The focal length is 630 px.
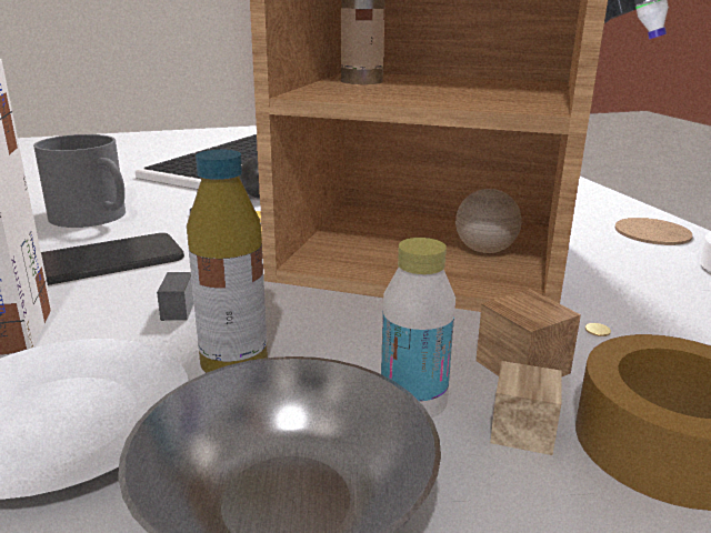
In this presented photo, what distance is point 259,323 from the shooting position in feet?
1.52

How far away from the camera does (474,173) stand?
0.74m

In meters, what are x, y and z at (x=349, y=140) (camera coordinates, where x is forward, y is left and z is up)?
(0.772, 0.007, 0.154)

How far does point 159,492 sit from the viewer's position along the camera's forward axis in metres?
0.33

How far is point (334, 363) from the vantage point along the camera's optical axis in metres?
0.40

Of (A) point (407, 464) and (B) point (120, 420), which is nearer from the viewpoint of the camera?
(A) point (407, 464)

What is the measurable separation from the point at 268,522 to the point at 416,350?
0.14 meters

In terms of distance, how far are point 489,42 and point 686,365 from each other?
0.41 m

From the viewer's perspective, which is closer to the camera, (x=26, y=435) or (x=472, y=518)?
(x=472, y=518)

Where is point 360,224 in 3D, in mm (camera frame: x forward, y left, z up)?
(738, -6, 49)

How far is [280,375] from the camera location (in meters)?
0.41

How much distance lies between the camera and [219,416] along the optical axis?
15.24 inches

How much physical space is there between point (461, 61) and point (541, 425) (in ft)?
1.48

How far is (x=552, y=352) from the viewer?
17.94 inches

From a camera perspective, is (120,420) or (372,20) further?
(372,20)

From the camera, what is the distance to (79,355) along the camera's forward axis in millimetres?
472

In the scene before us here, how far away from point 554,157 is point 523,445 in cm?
40.9
